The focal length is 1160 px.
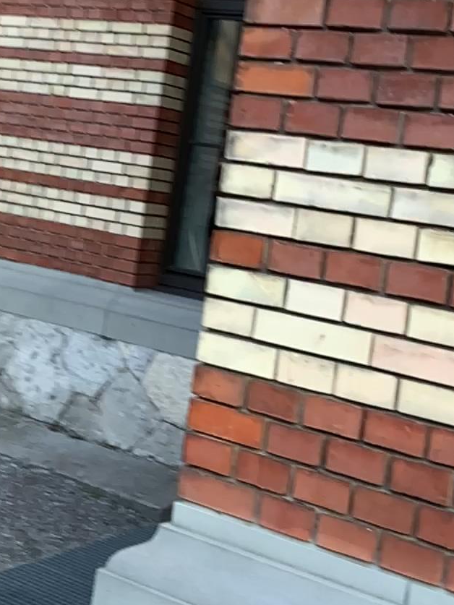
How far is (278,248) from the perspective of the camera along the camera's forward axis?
7.46ft

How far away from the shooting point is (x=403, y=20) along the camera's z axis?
2132mm

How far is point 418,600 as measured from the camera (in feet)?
6.98

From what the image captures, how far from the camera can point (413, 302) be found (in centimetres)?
213

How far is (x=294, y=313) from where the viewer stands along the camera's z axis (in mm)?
2256

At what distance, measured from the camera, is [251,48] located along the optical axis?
227 cm

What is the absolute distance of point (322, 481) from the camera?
2.24 m

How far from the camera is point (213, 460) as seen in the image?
7.79 feet

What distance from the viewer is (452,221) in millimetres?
2094
